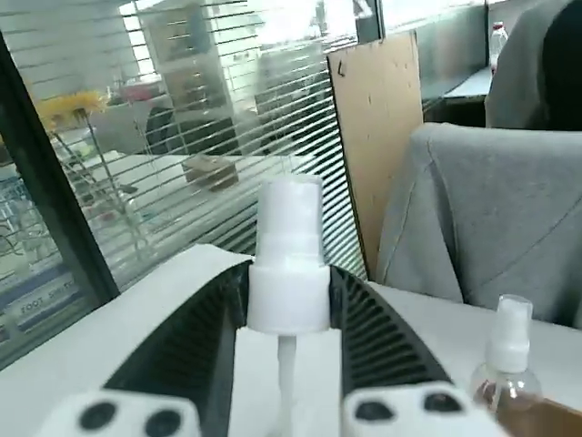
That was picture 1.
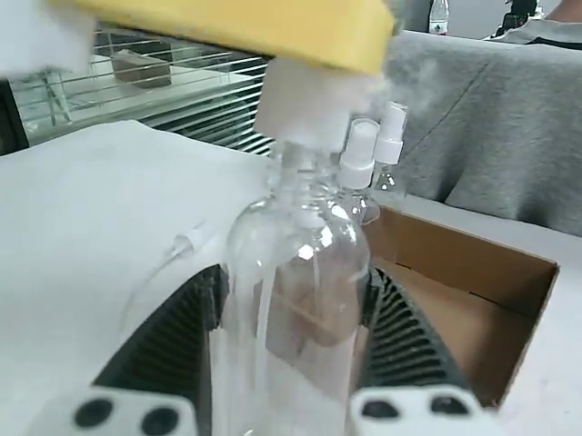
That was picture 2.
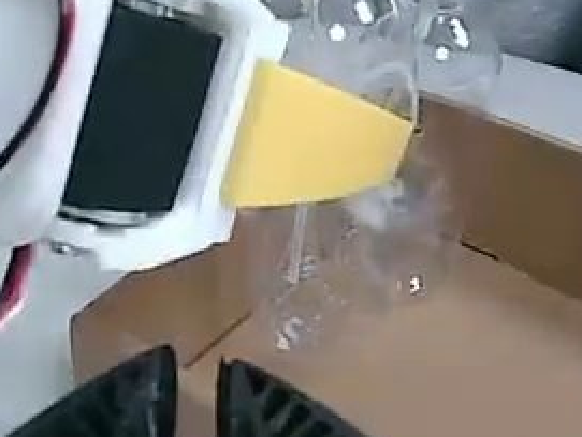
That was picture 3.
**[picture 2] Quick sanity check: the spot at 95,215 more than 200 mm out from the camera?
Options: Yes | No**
Yes

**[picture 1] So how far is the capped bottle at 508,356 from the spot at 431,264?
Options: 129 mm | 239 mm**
239 mm

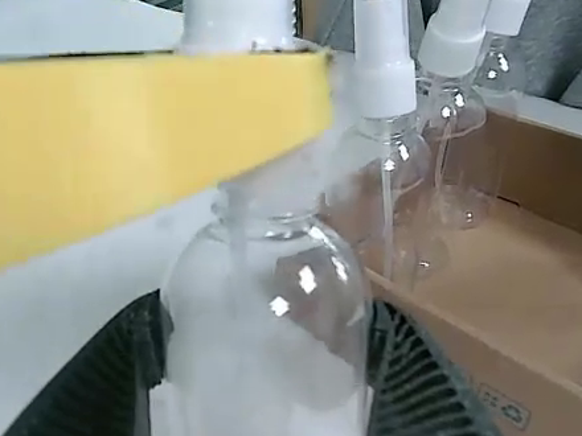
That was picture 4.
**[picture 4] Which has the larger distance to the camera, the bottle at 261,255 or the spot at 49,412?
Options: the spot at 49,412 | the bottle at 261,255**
the bottle at 261,255

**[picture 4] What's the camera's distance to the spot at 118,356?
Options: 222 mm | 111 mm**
111 mm

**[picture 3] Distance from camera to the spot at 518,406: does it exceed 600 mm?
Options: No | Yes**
No

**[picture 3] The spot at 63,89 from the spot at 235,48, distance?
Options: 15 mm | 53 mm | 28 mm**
28 mm

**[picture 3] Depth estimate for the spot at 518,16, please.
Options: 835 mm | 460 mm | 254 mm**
460 mm

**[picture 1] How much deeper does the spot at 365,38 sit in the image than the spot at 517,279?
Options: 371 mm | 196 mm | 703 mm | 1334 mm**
703 mm

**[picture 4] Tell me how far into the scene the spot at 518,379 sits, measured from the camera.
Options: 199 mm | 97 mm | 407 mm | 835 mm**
199 mm

